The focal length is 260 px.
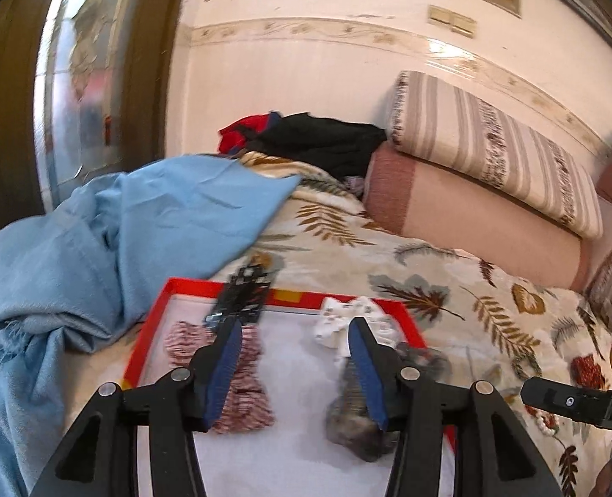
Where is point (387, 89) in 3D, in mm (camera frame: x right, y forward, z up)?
(270, 707, 523)

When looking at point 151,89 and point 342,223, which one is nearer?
point 342,223

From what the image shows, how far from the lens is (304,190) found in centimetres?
59.1

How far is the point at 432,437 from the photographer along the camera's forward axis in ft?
0.151

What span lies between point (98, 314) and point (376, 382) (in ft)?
0.728

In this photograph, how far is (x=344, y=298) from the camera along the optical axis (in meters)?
0.272

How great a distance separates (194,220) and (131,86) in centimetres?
77.1

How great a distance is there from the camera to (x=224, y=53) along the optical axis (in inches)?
30.88

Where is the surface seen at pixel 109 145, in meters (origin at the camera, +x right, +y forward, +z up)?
(-0.705, 0.688, 0.383)

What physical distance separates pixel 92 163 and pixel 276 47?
77.7 centimetres

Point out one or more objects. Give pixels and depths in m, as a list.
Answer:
- white dotted scrunchie [336,319]: 0.229 m
- red-rimmed white tray [145,332]: 0.180 m
- blue cloth [99,243]: 0.238 m
- plaid scrunchie [247,400]: 0.148 m
- grey scrunchie [357,421]: 0.140 m

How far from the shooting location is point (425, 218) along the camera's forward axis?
0.570 m

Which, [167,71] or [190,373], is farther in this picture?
[167,71]

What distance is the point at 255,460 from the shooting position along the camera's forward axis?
132mm

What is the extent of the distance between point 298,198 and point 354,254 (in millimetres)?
195

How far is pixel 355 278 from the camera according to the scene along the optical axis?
367mm

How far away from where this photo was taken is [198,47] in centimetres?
78.8

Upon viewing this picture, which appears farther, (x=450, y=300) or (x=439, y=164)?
(x=439, y=164)
